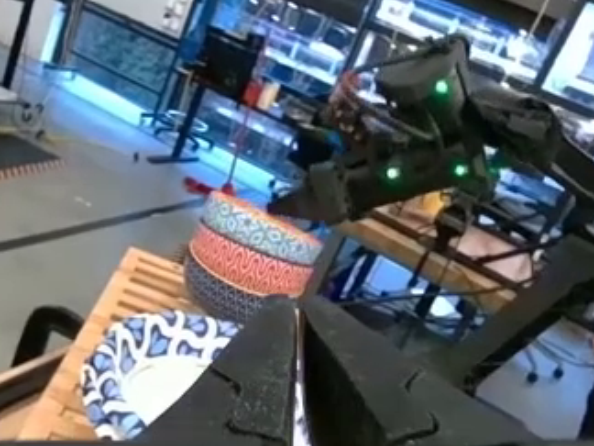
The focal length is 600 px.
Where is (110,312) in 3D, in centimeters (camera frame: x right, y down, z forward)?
(-16.8, 8.1, 52.0)

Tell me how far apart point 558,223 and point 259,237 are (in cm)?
33.6

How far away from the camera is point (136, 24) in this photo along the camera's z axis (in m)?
5.37

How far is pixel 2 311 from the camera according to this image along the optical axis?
2.30 m

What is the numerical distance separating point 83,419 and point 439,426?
14.44 inches

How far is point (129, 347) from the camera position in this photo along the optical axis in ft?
1.31

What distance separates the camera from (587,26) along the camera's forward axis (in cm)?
476.9

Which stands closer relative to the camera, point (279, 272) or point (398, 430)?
point (398, 430)

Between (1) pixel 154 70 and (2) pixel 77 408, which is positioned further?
(1) pixel 154 70

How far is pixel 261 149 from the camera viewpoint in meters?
5.24

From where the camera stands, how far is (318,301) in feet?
0.34

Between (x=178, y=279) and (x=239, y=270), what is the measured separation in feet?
0.42

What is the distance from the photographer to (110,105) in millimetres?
5509

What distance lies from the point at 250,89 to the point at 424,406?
5.04 m

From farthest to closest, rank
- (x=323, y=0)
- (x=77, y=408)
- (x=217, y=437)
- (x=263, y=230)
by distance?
(x=323, y=0), (x=263, y=230), (x=77, y=408), (x=217, y=437)

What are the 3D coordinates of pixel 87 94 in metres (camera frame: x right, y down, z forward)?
(-2.038, -1.242, 5.553)

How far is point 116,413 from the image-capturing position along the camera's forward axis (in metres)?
0.32

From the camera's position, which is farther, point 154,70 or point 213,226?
point 154,70

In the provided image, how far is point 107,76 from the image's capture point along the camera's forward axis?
5.49 m

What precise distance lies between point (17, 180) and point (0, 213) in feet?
1.80

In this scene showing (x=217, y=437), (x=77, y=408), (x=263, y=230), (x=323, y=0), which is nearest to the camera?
(x=217, y=437)

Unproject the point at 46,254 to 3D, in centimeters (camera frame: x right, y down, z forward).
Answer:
(-127.6, 15.8, 290.6)

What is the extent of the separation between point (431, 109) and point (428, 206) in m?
1.88
